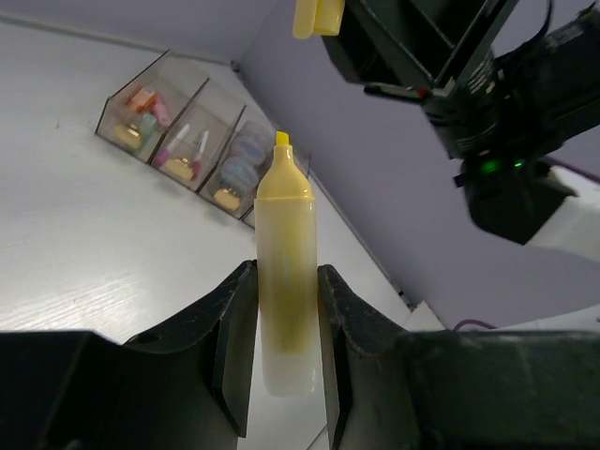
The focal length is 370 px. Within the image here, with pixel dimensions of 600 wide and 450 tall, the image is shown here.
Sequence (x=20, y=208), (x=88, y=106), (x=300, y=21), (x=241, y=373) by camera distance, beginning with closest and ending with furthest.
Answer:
1. (x=241, y=373)
2. (x=300, y=21)
3. (x=20, y=208)
4. (x=88, y=106)

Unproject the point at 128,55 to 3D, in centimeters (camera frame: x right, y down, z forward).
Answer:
(-31.0, -31.1, 64.7)

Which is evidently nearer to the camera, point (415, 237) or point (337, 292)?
point (337, 292)

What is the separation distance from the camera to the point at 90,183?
0.448 metres

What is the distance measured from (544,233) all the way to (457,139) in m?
0.113

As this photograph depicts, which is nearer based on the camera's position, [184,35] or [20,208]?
[20,208]

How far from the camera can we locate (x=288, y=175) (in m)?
0.137

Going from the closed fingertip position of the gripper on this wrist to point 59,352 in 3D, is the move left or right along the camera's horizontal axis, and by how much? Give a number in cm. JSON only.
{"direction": "left", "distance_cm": 1.7}

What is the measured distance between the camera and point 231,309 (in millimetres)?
95

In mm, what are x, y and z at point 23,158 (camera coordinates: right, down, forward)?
(-317, -81, 411)

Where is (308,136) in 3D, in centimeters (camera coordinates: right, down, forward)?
(1.4, -21.9, 85.5)

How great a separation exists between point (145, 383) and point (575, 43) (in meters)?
0.310

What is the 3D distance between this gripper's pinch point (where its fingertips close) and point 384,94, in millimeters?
156

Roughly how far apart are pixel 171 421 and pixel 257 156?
588 millimetres

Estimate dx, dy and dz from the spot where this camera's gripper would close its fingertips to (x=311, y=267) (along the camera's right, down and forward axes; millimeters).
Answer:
(9, -2, -8)

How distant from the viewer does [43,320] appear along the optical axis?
1.091 feet

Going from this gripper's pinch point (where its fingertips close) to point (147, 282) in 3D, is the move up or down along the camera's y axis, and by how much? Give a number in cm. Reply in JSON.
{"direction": "down", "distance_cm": 4.4}

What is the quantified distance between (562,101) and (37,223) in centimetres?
48.0

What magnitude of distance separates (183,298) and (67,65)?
400mm

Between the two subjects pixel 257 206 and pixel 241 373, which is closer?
pixel 241 373

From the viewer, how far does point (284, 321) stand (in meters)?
0.142

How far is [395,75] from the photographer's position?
222 millimetres

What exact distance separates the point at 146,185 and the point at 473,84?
1.385ft

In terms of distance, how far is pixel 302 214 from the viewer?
0.136 metres

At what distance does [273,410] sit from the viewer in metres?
0.427

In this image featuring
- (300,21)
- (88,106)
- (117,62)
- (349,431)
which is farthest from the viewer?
(117,62)

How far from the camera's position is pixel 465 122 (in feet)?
0.871
